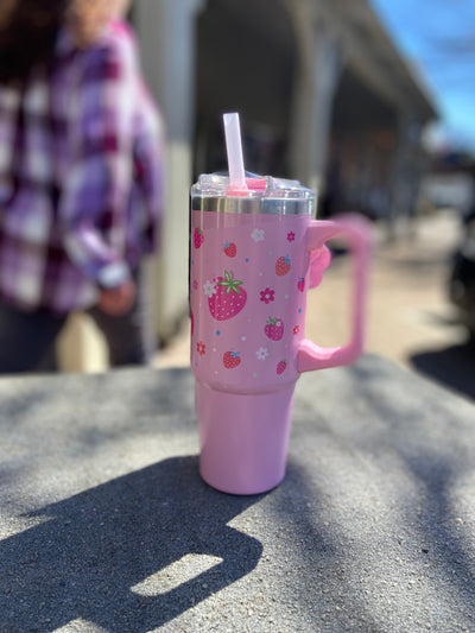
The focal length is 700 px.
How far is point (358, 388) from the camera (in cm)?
84.7
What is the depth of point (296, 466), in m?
0.652
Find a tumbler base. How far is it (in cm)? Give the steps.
Pixel: (244, 438)
Endpoints: (242, 394), (245, 493)
Apparent size = sqrt((245 - 242)**2 + (493 - 394)**2) = 99 px
Real size ~ 8.4 cm
Distance from the camera = focal length * real size / apparent size = 700 * 8.4 / 99 = 59.4 cm
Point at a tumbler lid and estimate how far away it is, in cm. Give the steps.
Pixel: (253, 196)
Endpoints: (191, 191), (314, 200)
Apparent size = sqrt((314 - 191)**2 + (200 - 191)**2) = 123 px
Real size ~ 9.5 cm
Distance from the camera = focal length * real size / apparent size = 700 * 9.5 / 123 = 54.1 cm
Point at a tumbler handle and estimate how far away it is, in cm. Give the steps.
Pixel: (360, 276)
Endpoints: (331, 366), (350, 215)
Apparent size = sqrt((350 - 331)**2 + (366 - 215)**2) = 152 px
Real size ~ 12.0 cm
Distance from the camera = focal length * real size / apparent size = 700 * 12.0 / 152 = 55.3 cm
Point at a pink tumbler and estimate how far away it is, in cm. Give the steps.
Pixel: (259, 320)
Endpoints: (240, 493), (271, 177)
Apparent size = sqrt((271 - 240)**2 + (493 - 177)**2) = 318 px
Real size ~ 25.3 cm
Distance from the camera = focal length * real size / apparent size = 700 * 25.3 / 318 = 55.7 cm
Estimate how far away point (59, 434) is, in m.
0.690
